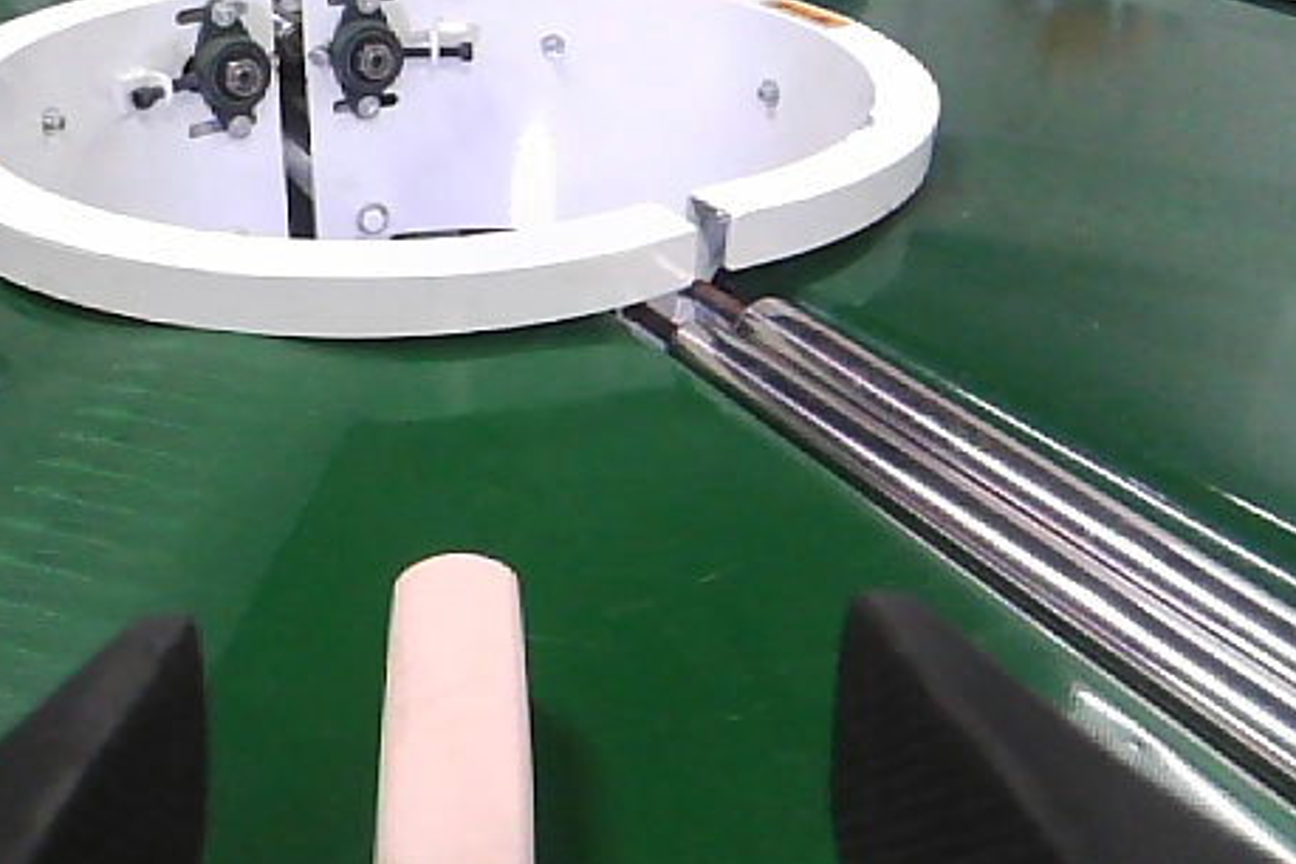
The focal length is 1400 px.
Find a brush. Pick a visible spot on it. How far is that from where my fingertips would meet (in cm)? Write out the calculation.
Where the fingertips would meet: pixel (515, 709), depth ≈ 12.0 cm
Brush: pixel (458, 775), depth ≈ 34.4 cm
Forward = object depth - fingertip depth = 34.4 - 12.0 = 22.4 cm
Right of the fingertips ≈ -1.4 cm
Down from the fingertips ≈ 7.2 cm
Total distance = √(forward² + right² + down²) = √(22.4² + (-1.4)² + 7.2²) = 23.6 cm
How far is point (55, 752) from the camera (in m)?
0.092
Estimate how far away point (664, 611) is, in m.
0.492
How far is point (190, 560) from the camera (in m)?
0.512
